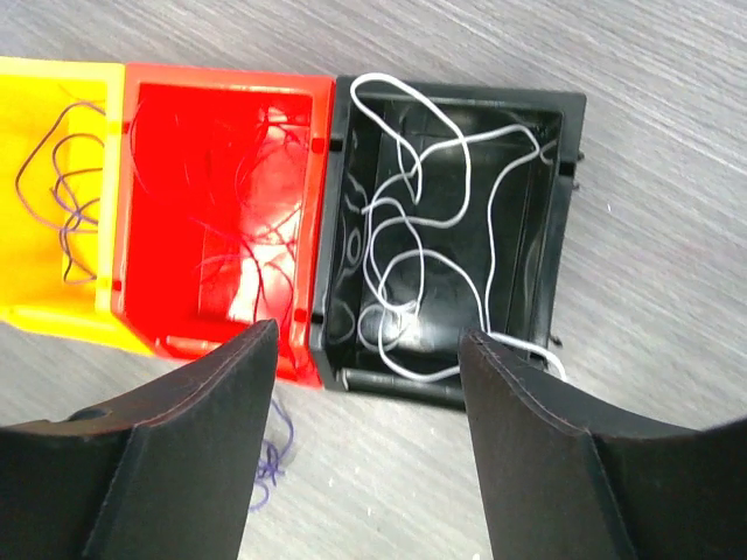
Q: Sideways adjustment for the black bin near x=343, y=302 in millimeters?
A: Left by 16 mm
Q: Sideways adjustment for the yellow bin near x=44, y=300 in millimeters?
A: Left by 240 mm
Q: Sideways adjustment for the red bin near x=224, y=146 in millimeters?
A: Left by 102 mm
Q: Along the tool's pointing axis, how far past the tip is the yellow bin near x=44, y=300 in millimeters?
A: 118 mm
